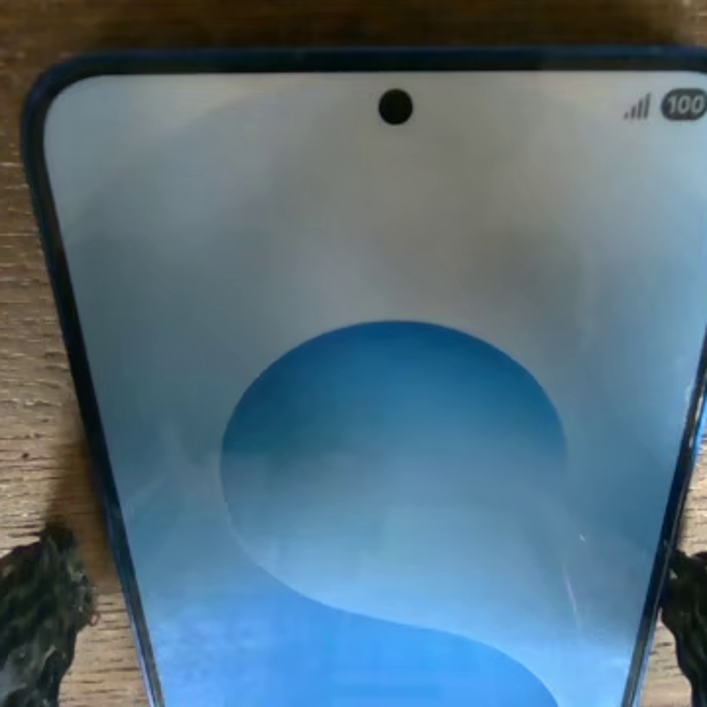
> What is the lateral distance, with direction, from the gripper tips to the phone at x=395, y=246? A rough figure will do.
2 mm to the right.
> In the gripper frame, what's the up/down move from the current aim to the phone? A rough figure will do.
52 mm up.
